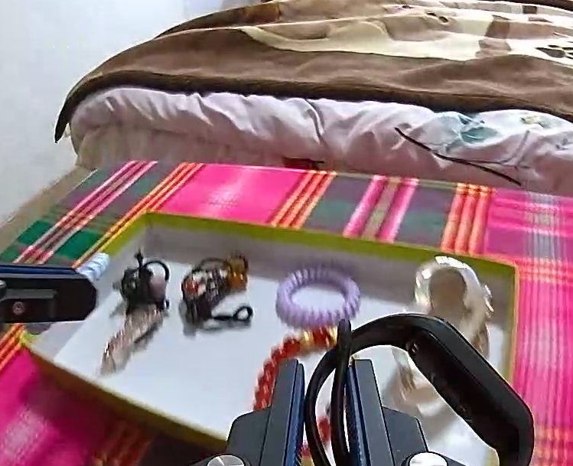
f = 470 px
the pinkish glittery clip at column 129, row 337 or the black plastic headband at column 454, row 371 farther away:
the pinkish glittery clip
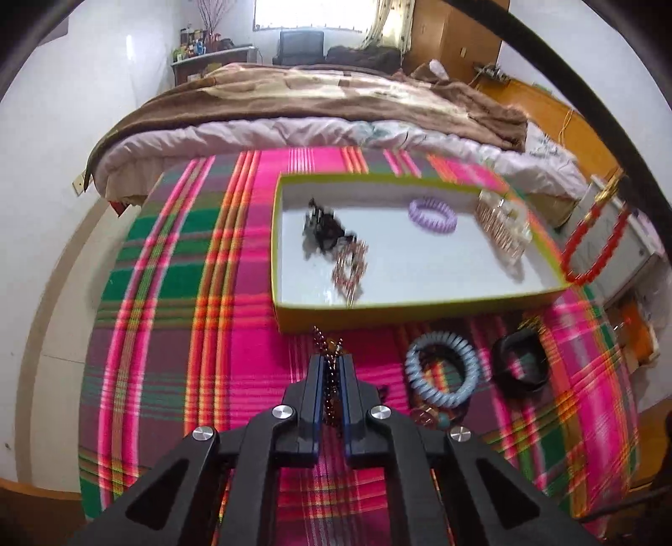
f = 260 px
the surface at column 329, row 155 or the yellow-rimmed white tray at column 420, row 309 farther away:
the surface at column 329, row 155
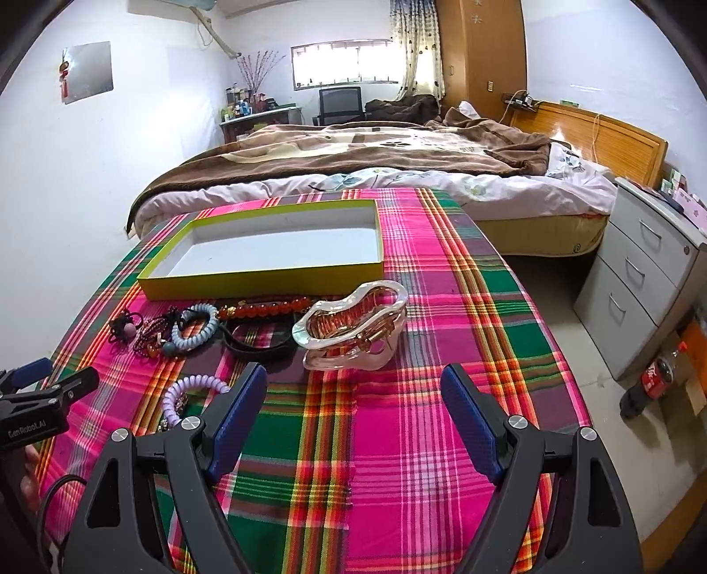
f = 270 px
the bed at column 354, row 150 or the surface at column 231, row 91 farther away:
the surface at column 231, row 91
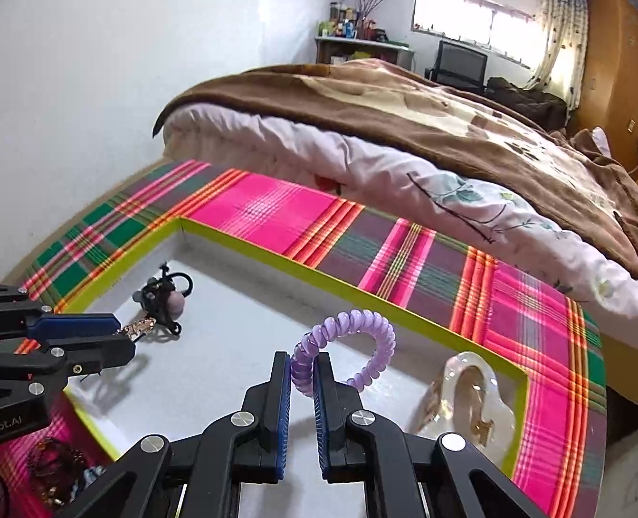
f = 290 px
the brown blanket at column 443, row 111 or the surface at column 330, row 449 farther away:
the brown blanket at column 443, row 111
